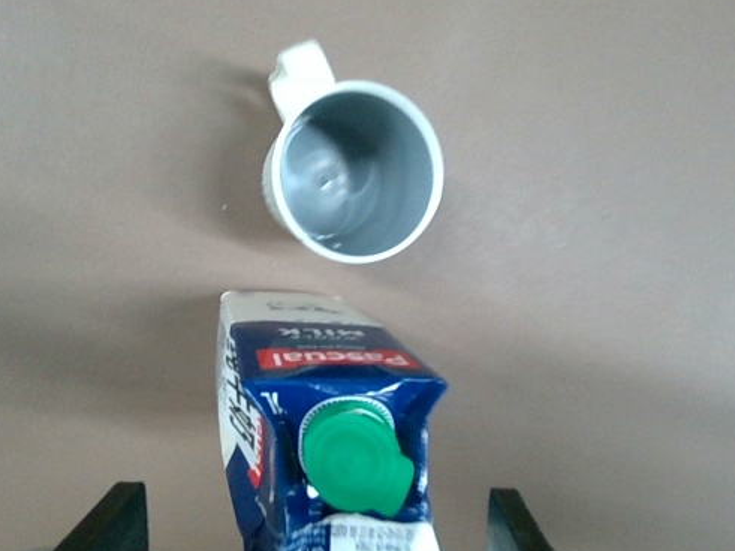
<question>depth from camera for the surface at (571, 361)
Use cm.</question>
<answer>Roughly 42.5 cm from the viewpoint.</answer>
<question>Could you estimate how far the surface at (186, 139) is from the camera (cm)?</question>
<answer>Maybe 34.1 cm.</answer>
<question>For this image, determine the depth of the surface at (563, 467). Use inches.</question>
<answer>17.1 in from the camera.</answer>
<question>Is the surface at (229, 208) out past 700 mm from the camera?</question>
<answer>No.</answer>
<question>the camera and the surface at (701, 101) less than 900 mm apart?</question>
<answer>Yes.</answer>
